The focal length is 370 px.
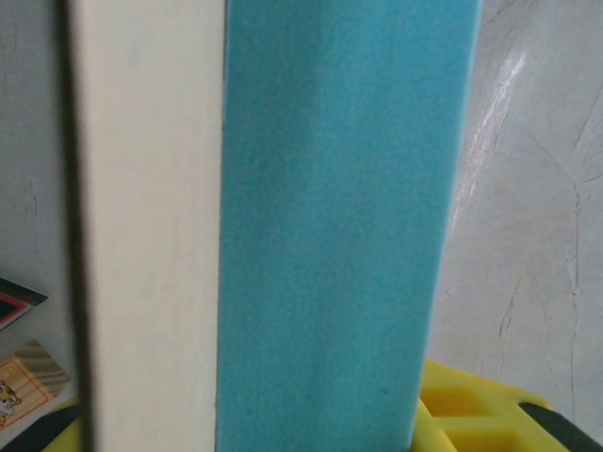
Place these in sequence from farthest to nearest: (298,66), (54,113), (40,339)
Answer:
(40,339) > (54,113) > (298,66)

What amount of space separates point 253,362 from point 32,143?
0.164 metres

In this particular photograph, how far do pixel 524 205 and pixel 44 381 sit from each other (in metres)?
0.247

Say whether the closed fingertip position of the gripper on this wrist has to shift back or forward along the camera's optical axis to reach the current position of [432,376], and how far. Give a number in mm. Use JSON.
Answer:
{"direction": "back", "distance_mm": 22}

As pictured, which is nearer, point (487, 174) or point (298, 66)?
point (298, 66)

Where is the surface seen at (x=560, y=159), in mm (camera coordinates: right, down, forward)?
(126, -32, 174)

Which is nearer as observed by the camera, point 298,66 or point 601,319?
point 298,66

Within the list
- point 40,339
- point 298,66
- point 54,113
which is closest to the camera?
point 298,66

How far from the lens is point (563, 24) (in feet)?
0.529

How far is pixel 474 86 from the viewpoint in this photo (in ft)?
0.544

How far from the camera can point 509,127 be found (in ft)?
0.559

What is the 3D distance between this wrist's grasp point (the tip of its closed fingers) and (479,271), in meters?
0.130

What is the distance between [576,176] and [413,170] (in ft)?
0.553

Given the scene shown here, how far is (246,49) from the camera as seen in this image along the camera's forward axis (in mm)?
52

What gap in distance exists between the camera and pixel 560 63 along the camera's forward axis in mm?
165

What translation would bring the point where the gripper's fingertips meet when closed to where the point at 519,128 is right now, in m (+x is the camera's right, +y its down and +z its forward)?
(0.103, -0.081, 0.078)

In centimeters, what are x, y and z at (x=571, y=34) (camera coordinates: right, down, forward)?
(12.2, -8.5, 16.2)

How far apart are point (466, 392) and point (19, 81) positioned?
200 millimetres

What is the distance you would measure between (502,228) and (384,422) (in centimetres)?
15.2

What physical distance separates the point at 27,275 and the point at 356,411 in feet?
0.598

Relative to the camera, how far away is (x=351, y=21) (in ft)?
0.171

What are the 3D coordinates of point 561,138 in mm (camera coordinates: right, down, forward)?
(125, -42, 172)

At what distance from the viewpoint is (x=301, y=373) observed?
6.0 centimetres

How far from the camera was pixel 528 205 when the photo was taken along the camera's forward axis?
179 mm

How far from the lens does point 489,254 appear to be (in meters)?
0.183

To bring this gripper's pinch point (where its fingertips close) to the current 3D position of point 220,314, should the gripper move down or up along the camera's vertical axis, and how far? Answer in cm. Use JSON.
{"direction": "up", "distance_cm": 2.1}

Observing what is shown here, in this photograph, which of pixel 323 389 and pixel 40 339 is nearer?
pixel 323 389
